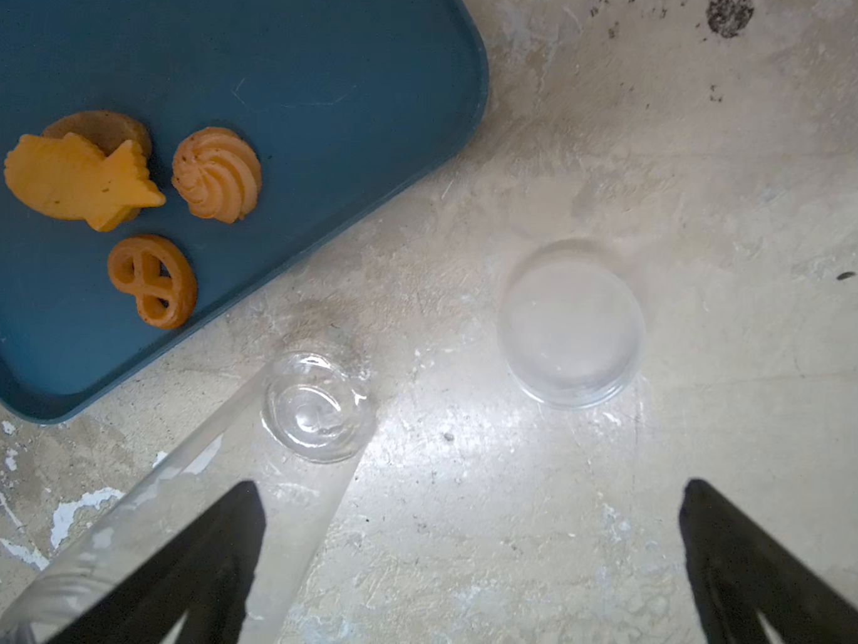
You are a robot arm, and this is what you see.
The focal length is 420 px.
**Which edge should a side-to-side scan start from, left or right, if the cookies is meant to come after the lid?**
Right

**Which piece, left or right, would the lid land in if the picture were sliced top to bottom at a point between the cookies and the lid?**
Right

